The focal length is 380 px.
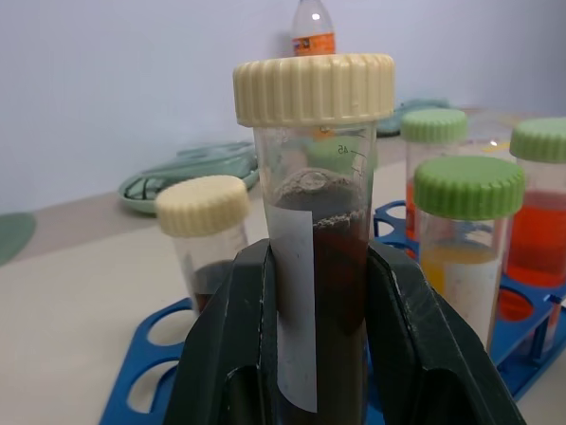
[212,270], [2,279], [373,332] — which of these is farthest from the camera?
[2,279]

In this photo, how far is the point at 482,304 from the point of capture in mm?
131

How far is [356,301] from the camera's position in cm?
8.5

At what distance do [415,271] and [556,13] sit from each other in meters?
1.057

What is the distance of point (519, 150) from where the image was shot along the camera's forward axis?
164mm

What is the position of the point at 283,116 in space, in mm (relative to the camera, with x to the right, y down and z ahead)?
(0, -18, 72)

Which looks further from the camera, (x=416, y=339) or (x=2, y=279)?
(x=2, y=279)

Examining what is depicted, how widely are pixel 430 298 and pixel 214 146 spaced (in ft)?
1.721

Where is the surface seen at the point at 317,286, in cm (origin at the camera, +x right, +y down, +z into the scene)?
(0.7, 1.6, 8.2)

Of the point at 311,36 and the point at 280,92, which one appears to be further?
the point at 311,36

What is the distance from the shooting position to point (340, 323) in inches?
3.34

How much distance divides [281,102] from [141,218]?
0.411m

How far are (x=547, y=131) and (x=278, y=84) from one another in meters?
0.141

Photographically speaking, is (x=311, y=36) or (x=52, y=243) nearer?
(x=52, y=243)

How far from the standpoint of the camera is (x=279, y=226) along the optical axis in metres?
0.083

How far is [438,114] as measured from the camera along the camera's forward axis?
0.205 meters

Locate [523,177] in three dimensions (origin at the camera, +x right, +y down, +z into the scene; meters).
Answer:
(0.078, -0.011, 0.121)

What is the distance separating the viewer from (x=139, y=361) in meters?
0.167

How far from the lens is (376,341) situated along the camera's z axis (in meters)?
0.079

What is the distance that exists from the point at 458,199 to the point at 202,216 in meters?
0.087

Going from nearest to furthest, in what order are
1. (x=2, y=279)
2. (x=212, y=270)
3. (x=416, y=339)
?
(x=416, y=339) < (x=212, y=270) < (x=2, y=279)

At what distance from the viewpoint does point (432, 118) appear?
7.81 inches

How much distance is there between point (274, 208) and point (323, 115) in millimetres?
23
